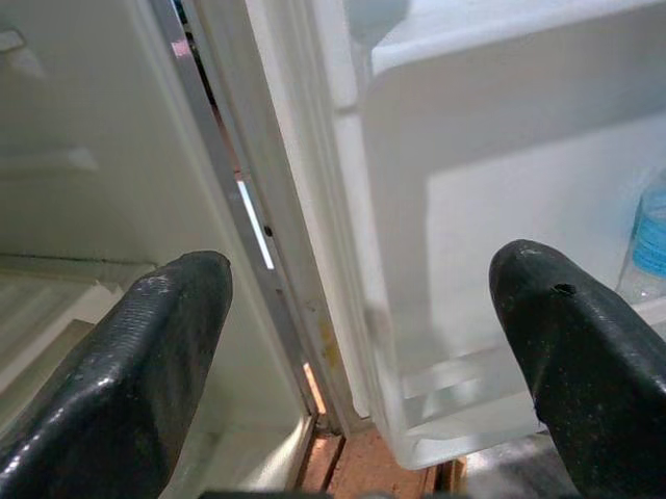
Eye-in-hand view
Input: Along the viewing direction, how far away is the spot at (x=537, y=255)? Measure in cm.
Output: Looks like 8.5 centimetres.
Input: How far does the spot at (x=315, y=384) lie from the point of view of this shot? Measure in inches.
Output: Somewhere near 17.4 inches.
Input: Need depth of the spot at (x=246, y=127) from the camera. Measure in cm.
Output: About 26.0 centimetres.
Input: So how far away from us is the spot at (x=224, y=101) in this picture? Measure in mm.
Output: Looks like 255 millimetres.
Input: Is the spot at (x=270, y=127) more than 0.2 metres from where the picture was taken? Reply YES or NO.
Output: YES
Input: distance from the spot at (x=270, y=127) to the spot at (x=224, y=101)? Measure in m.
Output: About 0.033 metres, straight-line.
